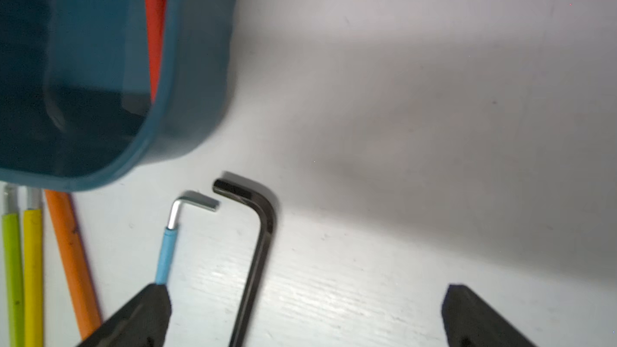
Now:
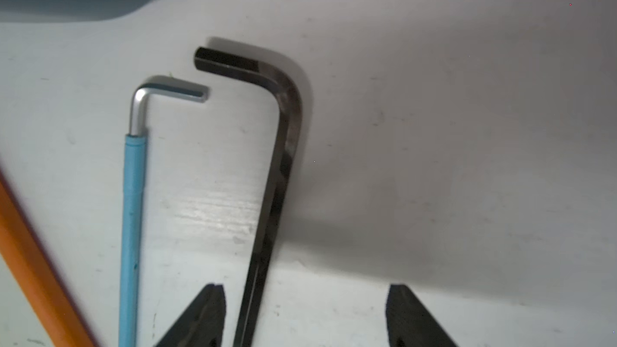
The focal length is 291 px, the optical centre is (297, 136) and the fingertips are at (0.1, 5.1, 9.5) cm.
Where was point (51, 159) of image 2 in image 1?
[115, 237]
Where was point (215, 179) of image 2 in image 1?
[217, 263]
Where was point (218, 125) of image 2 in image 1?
[223, 227]
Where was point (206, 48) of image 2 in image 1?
[220, 179]
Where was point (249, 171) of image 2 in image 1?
[239, 261]
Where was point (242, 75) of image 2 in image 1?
[241, 200]
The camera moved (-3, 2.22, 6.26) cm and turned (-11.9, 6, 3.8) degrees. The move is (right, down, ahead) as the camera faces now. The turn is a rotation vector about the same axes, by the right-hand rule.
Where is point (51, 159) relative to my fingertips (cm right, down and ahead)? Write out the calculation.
Same point in image 1: (115, 237)
Lens distortion: small
Without the rotation = (115, 237) rotated by (11.9, -6, -3.8) degrees = (87, 191)
Shift in x = 87 - 51 = 36 px
Pixels from centre = 87 - 297 = -210 px
Depth = (focal length · move right - pixels from centre · move ahead) / shift = (291 · (-3) - (-210) · 6.26) / 36 = (-873 - (-1314.6)) / 36 = 441.6 / 36 = 12.3 cm
Right of the camera = (x - centre x) · depth / focal length = (51 - 297) · 12.3 / 291 = -10.4 cm
Down from the camera = (y - centre y) · depth / focal length = (159 - 136) · 12.3 / 291 = 1.0 cm
Offset = (right, down, depth) - fingertips = (-10.4, 1.0, 12.3) - (0.1, 5.1, 9.5) = (-10.5, -4.1, 2.8) cm
Is that point where the fingertips would close? no
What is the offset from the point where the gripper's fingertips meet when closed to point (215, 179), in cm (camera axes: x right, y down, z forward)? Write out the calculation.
Same point in image 1: (217, 263)
Lens distortion: small, but non-square pixels can throw off triangulation
Depth ≈ 12.0 cm
Right of the camera = (x - centre x) · depth / focal length = (215 - 297) · 12.0 / 291 = -3.4 cm
Down from the camera = (y - centre y) · depth / focal length = (179 - 136) · 12.0 / 291 = 1.8 cm
Offset = (right, down, depth) - fingertips = (-3.4, 1.8, 12.0) - (0.1, 5.1, 9.5) = (-3.5, -3.3, 2.5) cm
Is that point where the fingertips would close? no
